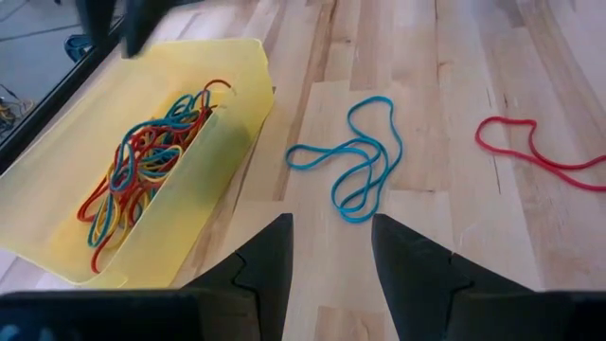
closer: the surface at <571, 224> or the surface at <112, 71>: The surface at <571, 224>.
the surface at <373, 111> depth from viewpoint: 30 centimetres.
range to the surface at <113, 154>: 36 centimetres.
deeper object, the surface at <410, 150> vs the surface at <370, 62>: The surface at <370, 62>.
